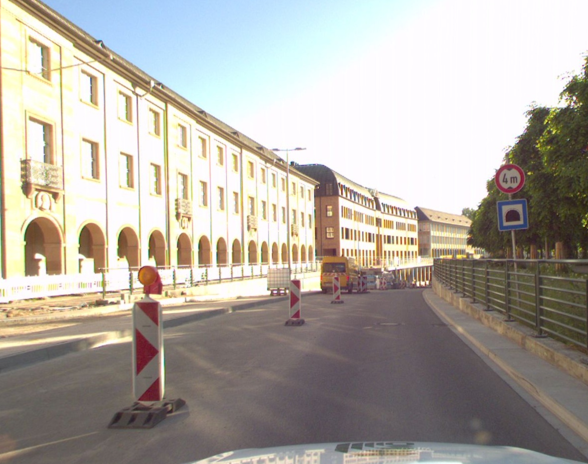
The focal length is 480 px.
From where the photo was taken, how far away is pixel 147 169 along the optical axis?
33866 mm

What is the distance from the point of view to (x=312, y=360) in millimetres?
7805

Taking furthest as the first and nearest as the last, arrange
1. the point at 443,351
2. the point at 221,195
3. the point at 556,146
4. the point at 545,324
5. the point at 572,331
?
the point at 221,195
the point at 556,146
the point at 443,351
the point at 545,324
the point at 572,331

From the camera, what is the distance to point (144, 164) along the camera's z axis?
33245 millimetres

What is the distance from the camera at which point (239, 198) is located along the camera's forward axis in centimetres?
4884

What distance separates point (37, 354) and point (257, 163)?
4579cm

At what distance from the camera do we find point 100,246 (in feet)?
95.2

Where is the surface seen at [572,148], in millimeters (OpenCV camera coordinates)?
(12404, -3703, 20151)

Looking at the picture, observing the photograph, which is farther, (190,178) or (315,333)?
(190,178)

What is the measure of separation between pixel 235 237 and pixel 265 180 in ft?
35.2

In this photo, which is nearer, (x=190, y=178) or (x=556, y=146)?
(x=556, y=146)

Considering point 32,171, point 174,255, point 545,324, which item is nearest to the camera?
point 545,324

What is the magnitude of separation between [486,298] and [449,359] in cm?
444

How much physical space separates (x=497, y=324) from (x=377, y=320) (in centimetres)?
435

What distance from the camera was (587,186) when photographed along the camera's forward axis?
19388 mm

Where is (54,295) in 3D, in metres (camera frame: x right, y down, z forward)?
(-10.85, 2.97, 24.37)

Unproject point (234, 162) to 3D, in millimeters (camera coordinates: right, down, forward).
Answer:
(-5378, -6516, 48928)

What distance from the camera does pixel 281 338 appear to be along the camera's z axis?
406 inches

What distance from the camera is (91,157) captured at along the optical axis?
94.9ft

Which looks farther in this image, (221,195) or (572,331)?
(221,195)

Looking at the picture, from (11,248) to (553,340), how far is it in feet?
72.5

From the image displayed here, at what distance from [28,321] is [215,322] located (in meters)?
6.66

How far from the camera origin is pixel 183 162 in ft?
126
